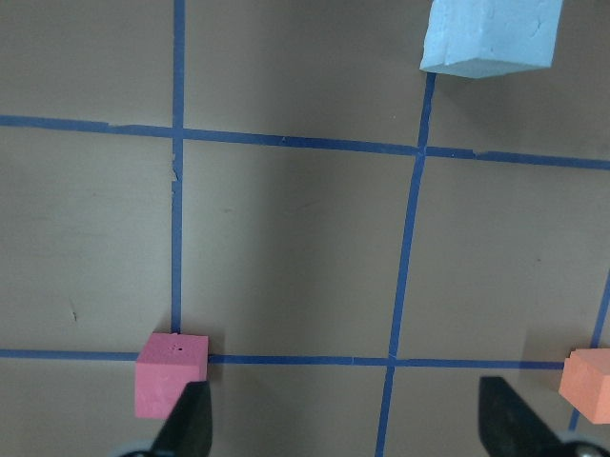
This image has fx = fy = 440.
What is the distance between point (376, 271) and point (340, 277), measured point to point, in m?
From point (376, 271) to point (340, 277) it is 0.038 m.
Identify the one closer to the camera: point (199, 399) or point (340, 277).
Depth-wise, of point (199, 399) and point (340, 277), the nearer is point (199, 399).
Estimate the distance between the camera and point (376, 271). (Unit: m)
In this image, the depth of point (376, 271) is roughly 0.474 m.
How far away does point (240, 165) sit from the point where this was shot, in m?
The depth of point (240, 165) is 0.432 m.
